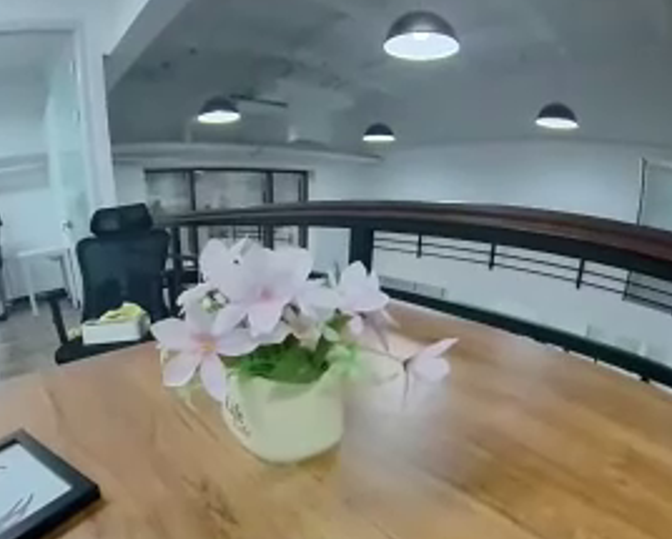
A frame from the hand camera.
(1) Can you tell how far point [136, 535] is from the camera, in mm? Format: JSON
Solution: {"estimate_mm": 198}
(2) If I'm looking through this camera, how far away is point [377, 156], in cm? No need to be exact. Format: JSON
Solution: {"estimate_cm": 678}
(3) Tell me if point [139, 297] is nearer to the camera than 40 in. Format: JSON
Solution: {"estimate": false}
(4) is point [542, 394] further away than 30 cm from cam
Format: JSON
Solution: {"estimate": true}
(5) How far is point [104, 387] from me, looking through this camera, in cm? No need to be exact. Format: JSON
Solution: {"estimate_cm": 42}
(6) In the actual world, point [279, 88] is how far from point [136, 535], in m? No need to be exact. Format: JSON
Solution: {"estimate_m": 5.95}
